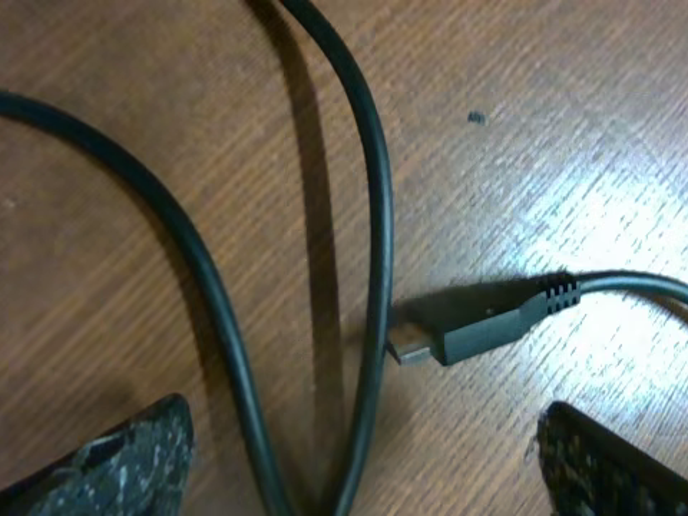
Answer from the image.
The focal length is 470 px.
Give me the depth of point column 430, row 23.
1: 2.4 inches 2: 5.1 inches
2
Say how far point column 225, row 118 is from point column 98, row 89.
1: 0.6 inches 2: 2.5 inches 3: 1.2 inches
3
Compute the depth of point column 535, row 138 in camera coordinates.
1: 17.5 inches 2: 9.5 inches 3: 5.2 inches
3
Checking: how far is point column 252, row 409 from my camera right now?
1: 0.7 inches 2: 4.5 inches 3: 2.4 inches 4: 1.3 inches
2
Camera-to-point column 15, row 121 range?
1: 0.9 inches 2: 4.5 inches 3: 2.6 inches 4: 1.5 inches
2
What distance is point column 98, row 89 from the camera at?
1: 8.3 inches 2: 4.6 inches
2
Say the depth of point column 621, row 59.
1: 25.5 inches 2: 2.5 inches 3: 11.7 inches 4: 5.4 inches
4
